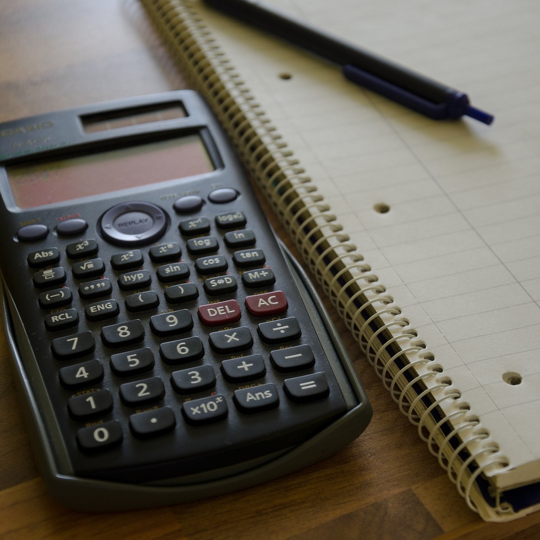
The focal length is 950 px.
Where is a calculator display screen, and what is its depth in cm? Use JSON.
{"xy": [108, 171], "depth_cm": 29.4}
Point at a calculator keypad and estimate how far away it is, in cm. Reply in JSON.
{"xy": [180, 338], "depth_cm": 24.8}
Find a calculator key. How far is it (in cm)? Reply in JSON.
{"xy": [205, 410], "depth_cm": 23.4}
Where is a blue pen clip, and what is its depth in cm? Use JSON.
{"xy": [417, 102], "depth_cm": 32.6}
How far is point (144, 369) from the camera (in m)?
0.240
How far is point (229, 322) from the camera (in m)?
0.252
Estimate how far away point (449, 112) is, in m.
0.322
